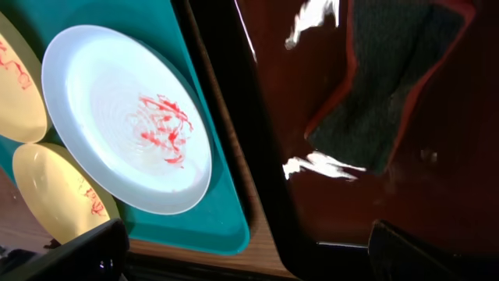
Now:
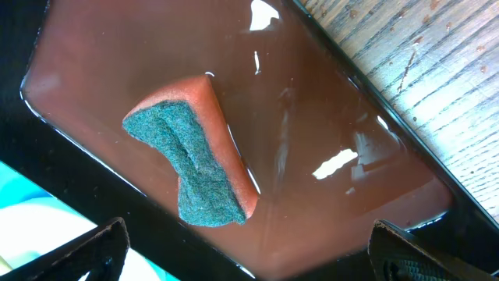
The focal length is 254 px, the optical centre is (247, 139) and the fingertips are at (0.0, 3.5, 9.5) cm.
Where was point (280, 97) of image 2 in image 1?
out of view
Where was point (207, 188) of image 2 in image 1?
[382, 126]
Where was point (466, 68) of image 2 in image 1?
out of view
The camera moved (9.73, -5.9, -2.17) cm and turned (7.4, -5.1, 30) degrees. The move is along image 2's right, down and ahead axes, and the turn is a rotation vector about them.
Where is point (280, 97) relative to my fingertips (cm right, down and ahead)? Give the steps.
Match in image 1: out of view, so can't triangulate
Depth ~ 14.6 cm
Right of the camera = (x - centre x) * depth / focal length = (280 - 247) * 14.6 / 254 = 1.9 cm
Down from the camera = (y - centre y) * depth / focal length = (97 - 139) * 14.6 / 254 = -2.4 cm
Offset = (right, down, depth) - fingertips = (1.9, -2.4, 14.6) - (0.0, 3.5, 9.5) = (1.9, -5.9, 5.1) cm
Between the fingers? no
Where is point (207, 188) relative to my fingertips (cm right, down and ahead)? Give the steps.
Match in image 1: (382, 126)
Lens distortion: small
Without the rotation = (382, 126) rotated by (-7.4, 5.1, -30) degrees = (392, 84)
Shift in x = 392 - 207 = 185 px
Pixels from centre = 392 - 247 = 145 px
Depth = (focal length * move right - pixels from centre * move ahead) / shift = (254 * 9.73 - 145 * (-2.17)) / 185 = (2471.42 - (-314.65)) / 185 = 2786.07 / 185 = 15.1 cm
Right of the camera = (x - centre x) * depth / focal length = (207 - 247) * 15.1 / 254 = -2.4 cm
Down from the camera = (y - centre y) * depth / focal length = (188 - 139) * 15.1 / 254 = 2.9 cm
Offset = (right, down, depth) - fingertips = (-2.4, 2.9, 15.1) - (0.0, 3.5, 9.5) = (-2.4, -0.6, 5.6) cm
Between the fingers? no
